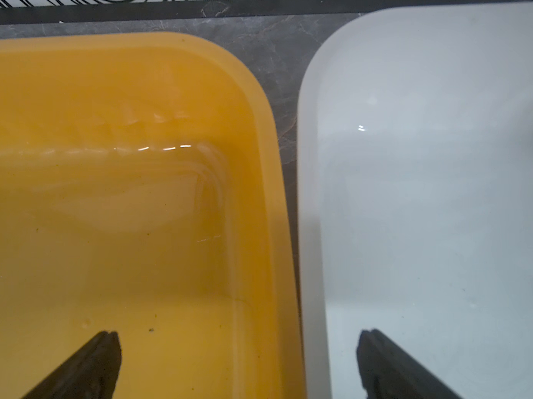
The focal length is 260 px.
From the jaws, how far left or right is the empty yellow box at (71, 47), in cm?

left by 7.4 cm

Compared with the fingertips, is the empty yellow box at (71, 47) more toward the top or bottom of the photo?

top

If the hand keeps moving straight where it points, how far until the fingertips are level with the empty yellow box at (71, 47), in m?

0.070 m

